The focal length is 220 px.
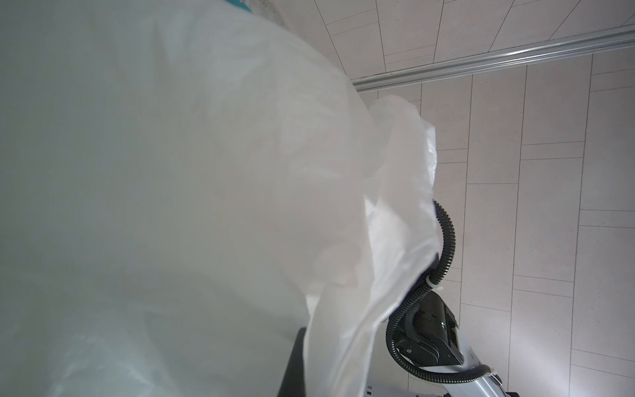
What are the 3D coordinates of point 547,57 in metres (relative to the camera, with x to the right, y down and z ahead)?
(0.640, -0.380, 0.597)

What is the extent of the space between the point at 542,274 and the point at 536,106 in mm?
447

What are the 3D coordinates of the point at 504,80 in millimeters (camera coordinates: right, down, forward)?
(573, -349, 648)

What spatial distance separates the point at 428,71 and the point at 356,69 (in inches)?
8.56

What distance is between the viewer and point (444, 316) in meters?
0.284

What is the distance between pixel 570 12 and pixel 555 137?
27.5 cm

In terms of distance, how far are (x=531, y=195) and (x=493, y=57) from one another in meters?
0.382

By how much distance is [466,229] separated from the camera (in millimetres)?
698

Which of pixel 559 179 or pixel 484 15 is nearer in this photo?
pixel 484 15

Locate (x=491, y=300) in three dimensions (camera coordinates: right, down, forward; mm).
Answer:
(564, 266, 682)

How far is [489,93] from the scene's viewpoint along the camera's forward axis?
0.662 m

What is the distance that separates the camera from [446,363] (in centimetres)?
27.3

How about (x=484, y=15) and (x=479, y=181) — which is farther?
(x=479, y=181)

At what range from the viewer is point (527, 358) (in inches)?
25.83

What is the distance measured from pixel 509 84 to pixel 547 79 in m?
0.085

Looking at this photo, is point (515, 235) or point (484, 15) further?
point (515, 235)

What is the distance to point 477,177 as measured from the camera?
0.683 metres

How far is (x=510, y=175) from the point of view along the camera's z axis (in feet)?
2.150

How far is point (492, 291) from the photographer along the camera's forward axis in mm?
680

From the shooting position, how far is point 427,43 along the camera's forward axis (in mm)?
592

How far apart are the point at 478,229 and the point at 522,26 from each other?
495mm
